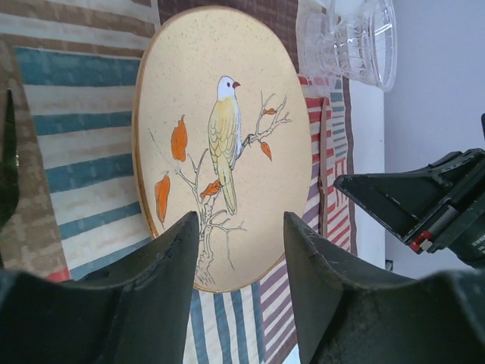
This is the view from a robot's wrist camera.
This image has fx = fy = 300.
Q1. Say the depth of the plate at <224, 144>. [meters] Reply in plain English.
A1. Relative to the camera, the plate at <224, 144> sits at a depth of 0.222 meters.

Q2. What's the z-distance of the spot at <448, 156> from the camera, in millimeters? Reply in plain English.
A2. Seen from the camera, the spot at <448, 156> lies at a depth of 285 millimeters.

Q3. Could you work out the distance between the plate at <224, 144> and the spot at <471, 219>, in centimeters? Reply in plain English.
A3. Between the plate at <224, 144> and the spot at <471, 219>, the distance is 20.9 centimeters.

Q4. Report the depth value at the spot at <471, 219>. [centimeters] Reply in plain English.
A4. The z-distance from the camera to the spot at <471, 219> is 23.7 centimeters.

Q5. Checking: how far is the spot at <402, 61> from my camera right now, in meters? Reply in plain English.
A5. The camera sees the spot at <402, 61> at a depth of 0.650 meters.

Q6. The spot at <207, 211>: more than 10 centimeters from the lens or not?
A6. yes

